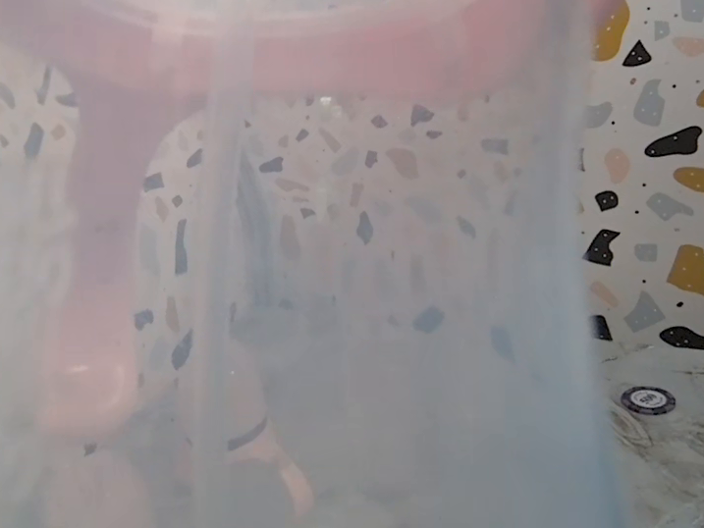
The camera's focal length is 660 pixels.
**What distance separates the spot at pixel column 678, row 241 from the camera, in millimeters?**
780

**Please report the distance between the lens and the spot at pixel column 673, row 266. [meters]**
0.791

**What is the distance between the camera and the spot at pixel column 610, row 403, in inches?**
26.6

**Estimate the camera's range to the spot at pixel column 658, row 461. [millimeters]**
607

